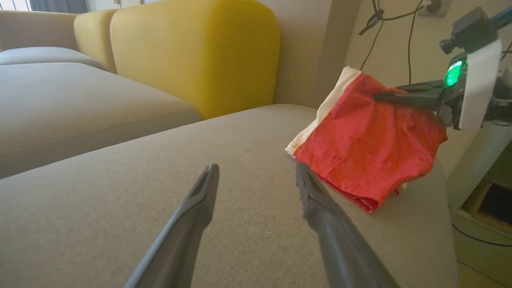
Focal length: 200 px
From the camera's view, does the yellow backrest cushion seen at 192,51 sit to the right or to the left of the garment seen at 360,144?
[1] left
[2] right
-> 1
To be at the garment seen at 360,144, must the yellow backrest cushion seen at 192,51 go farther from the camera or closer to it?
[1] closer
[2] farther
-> 1
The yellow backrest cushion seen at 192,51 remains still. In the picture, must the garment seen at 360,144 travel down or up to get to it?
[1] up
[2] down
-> 1
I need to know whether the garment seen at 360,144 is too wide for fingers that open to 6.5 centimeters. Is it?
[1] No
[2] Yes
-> 2
